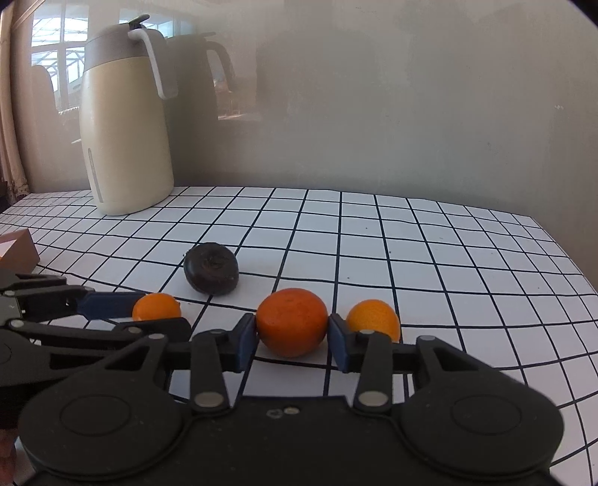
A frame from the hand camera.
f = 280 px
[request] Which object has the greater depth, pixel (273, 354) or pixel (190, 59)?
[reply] pixel (190, 59)
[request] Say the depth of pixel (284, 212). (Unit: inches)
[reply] 12.9
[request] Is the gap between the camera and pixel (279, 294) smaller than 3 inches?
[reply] Nope
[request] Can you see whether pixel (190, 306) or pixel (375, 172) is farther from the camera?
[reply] pixel (375, 172)
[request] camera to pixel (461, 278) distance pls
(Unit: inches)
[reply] 8.7
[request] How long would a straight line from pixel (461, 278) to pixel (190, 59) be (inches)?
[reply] 18.0
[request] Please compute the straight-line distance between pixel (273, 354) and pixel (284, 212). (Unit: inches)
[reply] 7.8
